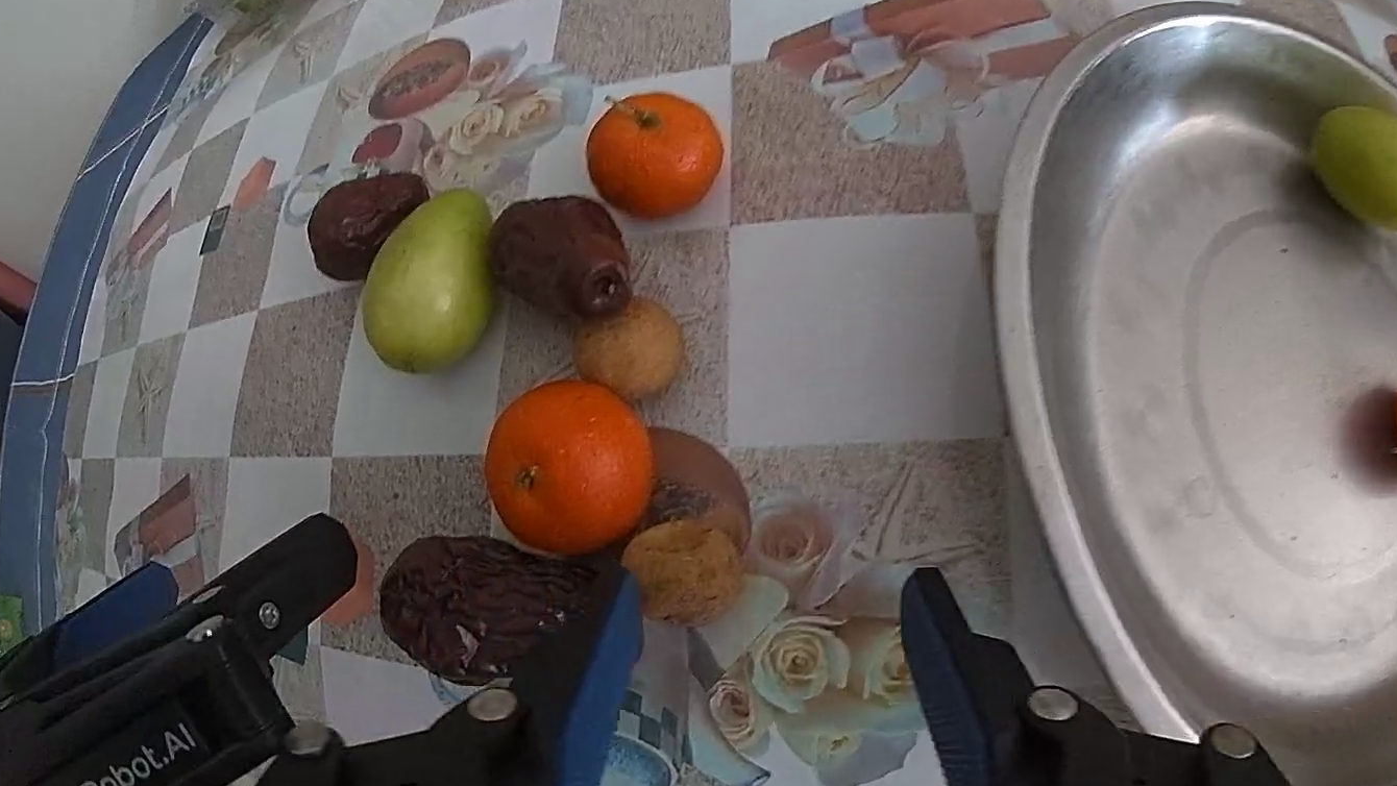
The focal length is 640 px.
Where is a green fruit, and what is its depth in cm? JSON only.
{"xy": [429, 298], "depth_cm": 14.3}
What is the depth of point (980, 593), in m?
0.137
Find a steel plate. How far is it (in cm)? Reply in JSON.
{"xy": [1210, 340], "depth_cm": 14.0}
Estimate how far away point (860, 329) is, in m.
0.156
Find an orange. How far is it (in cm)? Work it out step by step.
Position in the image: (567, 458)
Edges: (531, 390), (608, 545)
Span in pixels = √((608 - 531)² + (545 - 390)²) = 173 px
Physical span ≈ 3.7 cm
Distance from the camera = focal length × physical span / span in pixels = 640 × 3.7 / 173 = 13.7 cm
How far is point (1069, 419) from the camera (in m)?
0.132
